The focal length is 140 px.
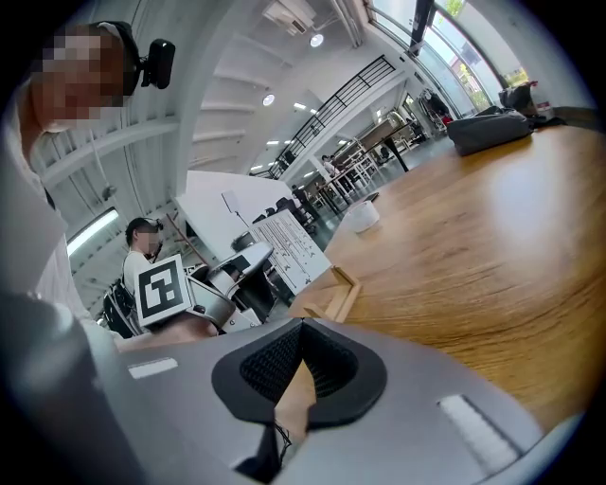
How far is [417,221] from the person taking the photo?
281 millimetres

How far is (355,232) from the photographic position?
492 millimetres

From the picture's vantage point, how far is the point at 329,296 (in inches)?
11.88

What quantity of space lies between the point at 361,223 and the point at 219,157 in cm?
761.5

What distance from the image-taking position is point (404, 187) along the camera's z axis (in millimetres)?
495

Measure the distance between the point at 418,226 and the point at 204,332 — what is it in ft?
1.31

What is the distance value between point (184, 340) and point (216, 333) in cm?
3.2

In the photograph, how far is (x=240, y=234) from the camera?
9.457 ft

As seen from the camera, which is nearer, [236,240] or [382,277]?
[382,277]

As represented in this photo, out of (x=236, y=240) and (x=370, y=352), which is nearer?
(x=370, y=352)

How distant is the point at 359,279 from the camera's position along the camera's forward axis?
278mm

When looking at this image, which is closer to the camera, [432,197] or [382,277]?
[382,277]

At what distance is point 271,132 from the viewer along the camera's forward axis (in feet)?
16.42

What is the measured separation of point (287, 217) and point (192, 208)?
9.878 ft

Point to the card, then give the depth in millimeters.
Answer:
(294,247), 247 millimeters

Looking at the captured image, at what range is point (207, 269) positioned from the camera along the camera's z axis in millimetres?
142

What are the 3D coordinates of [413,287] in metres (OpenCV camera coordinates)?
(0.159, 0.058, 0.173)

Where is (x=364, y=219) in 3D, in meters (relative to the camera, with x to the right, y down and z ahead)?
(0.197, -0.090, 0.441)

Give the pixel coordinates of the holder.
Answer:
(333,295)
